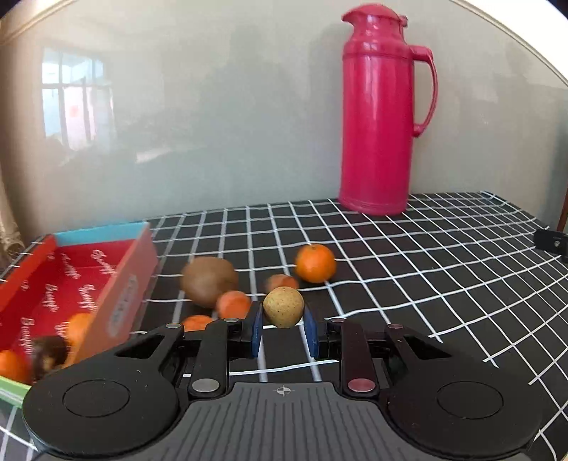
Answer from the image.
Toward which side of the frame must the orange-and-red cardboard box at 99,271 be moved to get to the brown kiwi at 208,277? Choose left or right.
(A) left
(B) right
(B)
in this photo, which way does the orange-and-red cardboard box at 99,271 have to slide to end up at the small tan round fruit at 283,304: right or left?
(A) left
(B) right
(B)
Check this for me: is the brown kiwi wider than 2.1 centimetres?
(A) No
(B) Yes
(B)
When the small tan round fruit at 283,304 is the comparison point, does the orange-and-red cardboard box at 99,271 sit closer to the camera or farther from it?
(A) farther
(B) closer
(A)
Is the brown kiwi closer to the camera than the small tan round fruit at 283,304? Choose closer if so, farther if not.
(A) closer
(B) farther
(B)
